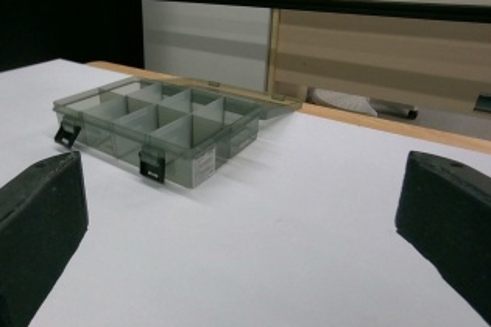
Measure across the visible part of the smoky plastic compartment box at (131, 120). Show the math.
Real size ≈ 21.2 cm
Edge pixels: (55, 105), (247, 145)
Size in pixels = sqrt((247 - 55)^2 + (145 - 105)^2) = 196 px
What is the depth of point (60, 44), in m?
1.055
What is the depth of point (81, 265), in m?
0.219
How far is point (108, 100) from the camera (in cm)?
41.2
